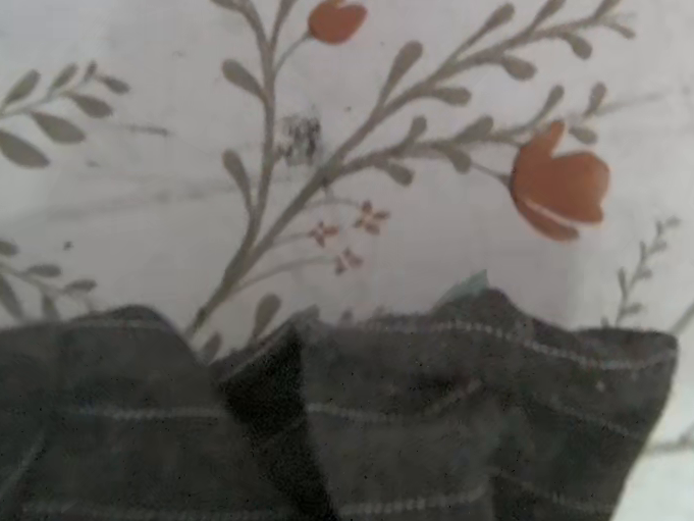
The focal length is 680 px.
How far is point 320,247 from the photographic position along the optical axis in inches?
4.17

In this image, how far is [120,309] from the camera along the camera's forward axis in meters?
0.110

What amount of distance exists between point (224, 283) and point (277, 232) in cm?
1.1

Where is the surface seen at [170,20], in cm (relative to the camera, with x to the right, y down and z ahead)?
(-2.6, -3.4, 10.5)

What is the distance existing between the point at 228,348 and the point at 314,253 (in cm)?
1.9

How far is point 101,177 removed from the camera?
0.110 metres

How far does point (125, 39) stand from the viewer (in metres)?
0.106

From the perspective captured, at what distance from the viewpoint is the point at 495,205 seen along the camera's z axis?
0.101 m

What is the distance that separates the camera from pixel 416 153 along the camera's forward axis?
10.2 cm

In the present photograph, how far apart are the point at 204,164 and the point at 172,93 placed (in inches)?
0.43

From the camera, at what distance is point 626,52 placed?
0.094m

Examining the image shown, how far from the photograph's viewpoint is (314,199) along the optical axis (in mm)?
105

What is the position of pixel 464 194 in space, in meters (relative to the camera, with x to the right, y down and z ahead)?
(0.018, -0.009, 0.101)

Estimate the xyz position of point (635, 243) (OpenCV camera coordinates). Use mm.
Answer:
(43, -2, 98)

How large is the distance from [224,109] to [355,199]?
23mm

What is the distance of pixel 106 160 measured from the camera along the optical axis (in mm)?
109

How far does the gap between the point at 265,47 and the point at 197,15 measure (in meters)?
0.011
